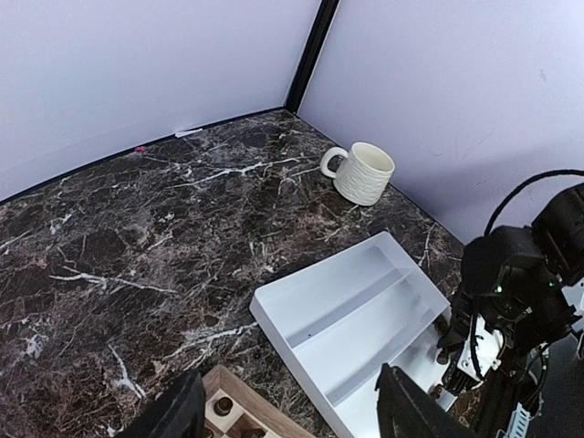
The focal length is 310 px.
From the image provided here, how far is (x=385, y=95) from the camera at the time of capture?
2.223 feet

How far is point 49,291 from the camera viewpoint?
0.301 meters

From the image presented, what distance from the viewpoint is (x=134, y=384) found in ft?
0.892

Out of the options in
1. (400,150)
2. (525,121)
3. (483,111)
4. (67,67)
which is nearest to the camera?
(67,67)

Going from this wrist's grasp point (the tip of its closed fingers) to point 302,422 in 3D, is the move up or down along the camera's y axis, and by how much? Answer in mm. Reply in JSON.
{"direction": "down", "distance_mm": 167}

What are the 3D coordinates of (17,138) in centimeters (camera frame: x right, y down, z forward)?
(-40.0, -12.3, 34.0)

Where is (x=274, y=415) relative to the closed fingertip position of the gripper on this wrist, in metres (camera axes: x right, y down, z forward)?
(-0.012, 0.142, 0.180)

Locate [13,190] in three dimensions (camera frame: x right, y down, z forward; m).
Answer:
(-0.445, -0.050, 0.378)

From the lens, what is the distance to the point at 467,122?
0.574 meters

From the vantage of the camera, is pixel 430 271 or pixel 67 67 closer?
pixel 67 67

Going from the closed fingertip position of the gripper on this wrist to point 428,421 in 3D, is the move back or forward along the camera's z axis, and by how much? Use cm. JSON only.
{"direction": "back", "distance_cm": 3.4}

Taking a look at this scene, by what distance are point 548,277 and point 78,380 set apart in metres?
0.497

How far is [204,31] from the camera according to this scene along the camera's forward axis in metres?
0.487

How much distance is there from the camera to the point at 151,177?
18.99 inches

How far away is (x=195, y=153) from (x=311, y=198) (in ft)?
0.752

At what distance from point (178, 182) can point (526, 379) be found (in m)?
0.711

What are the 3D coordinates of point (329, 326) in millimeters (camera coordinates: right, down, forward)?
(59, 137, 387)

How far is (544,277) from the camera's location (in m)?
0.238

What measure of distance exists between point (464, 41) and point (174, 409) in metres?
0.724

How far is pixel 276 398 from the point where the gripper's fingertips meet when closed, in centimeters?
25.9

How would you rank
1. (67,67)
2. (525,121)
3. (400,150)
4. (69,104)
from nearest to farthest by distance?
(67,67), (69,104), (525,121), (400,150)

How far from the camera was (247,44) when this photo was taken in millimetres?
585

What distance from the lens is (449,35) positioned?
0.515 metres

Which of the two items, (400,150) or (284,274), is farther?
(400,150)

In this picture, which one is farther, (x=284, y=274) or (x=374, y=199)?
(x=374, y=199)

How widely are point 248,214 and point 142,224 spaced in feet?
0.538

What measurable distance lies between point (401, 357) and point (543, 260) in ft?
0.758
